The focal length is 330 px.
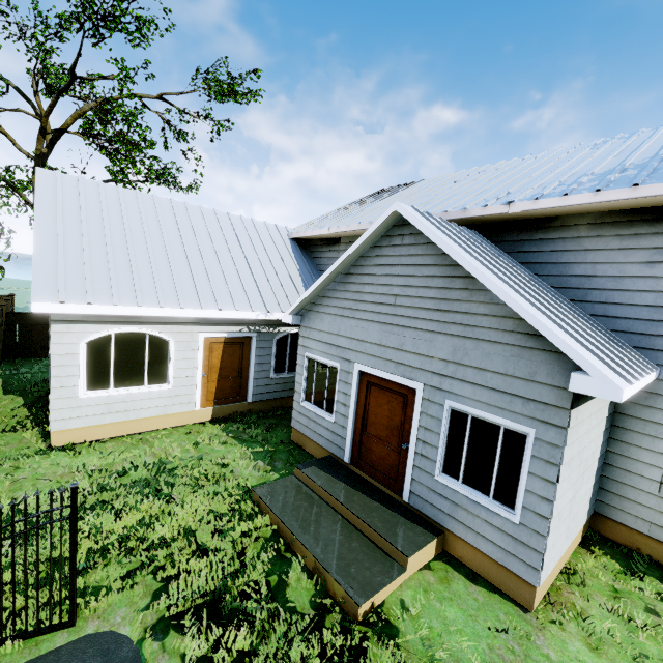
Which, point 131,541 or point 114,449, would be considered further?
point 114,449

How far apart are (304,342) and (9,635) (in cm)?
647

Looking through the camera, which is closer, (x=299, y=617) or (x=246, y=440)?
(x=299, y=617)

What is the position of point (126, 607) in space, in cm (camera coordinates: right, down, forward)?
(-267, 360, 432)

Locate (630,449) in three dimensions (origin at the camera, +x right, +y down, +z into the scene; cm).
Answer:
(542, 213, 602)

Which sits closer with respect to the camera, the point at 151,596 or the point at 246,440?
the point at 151,596

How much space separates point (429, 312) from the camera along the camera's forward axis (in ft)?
19.0

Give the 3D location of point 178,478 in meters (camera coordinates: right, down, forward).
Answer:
(-3.26, 3.13, 7.08)

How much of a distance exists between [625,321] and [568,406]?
3.22 metres

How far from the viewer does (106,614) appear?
13.8 ft

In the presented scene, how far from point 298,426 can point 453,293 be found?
536 centimetres

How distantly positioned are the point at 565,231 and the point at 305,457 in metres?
7.66

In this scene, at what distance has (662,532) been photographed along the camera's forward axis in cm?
570

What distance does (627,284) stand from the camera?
605 cm

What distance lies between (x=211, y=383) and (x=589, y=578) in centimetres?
915

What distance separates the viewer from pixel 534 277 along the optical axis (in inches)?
266

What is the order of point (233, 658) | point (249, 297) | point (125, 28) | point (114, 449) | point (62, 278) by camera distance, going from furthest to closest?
point (125, 28) → point (249, 297) → point (114, 449) → point (62, 278) → point (233, 658)

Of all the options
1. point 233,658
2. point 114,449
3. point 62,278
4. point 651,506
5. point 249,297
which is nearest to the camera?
point 233,658

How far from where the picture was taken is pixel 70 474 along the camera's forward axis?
6.79 meters

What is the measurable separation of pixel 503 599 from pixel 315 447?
181 inches

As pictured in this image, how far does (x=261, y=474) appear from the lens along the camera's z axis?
732 cm

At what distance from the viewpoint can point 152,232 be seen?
9.52 meters

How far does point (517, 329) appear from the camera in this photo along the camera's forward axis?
4.68 meters
